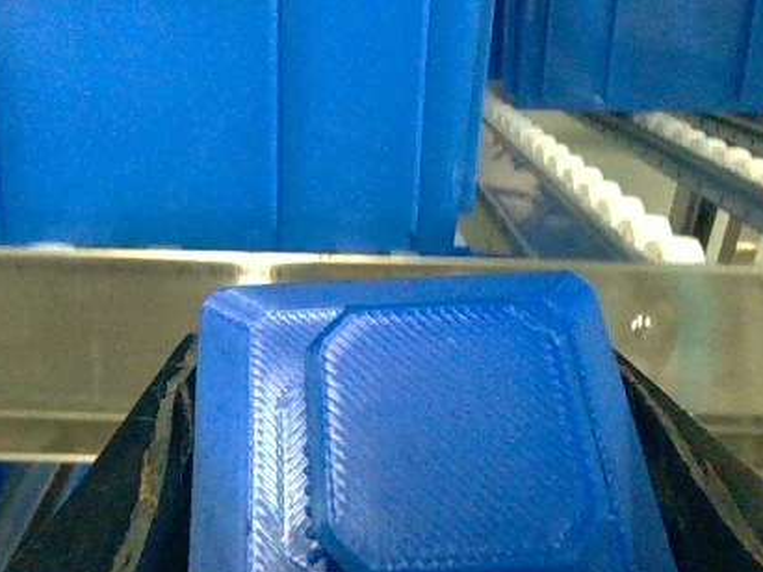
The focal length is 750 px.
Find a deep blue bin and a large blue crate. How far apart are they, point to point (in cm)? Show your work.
Deep blue bin: at (489, 500), depth ≈ 6.4 cm
Large blue crate: at (143, 56), depth ≈ 33.1 cm
Offset in the image plane ≈ 12.7 cm
Depth offset = 33.1 − 6.4 = 26.7 cm
Straight-line distance = √(offset in the image plane² + depth offset²) = √(12.7² + 26.7²) = 29.6 cm
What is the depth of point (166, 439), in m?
0.071
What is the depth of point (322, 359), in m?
0.071
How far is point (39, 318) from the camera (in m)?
0.306
